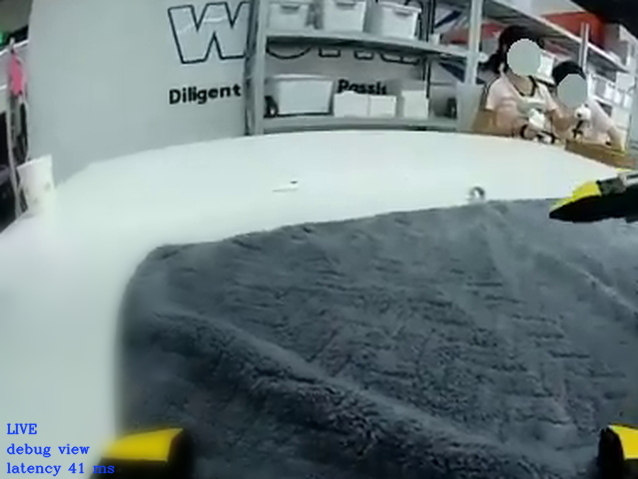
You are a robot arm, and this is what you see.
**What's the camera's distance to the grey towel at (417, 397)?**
Around 0.13 m.

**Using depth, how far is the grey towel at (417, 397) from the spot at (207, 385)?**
Around 0.09 m.

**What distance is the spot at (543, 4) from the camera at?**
Around 2.97 m.

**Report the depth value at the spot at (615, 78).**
Around 3.31 m.

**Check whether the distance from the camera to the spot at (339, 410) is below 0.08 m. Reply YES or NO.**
NO.

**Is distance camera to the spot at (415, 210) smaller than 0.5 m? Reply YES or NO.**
YES.

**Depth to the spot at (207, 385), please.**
Around 0.14 m.

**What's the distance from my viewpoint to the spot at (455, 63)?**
Around 2.79 m.

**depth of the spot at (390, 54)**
Around 2.68 m.

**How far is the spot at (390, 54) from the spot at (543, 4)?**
Around 2.42 m.

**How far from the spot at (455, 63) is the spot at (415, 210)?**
Around 3.12 m.

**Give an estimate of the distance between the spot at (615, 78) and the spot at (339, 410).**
Around 5.67 m.

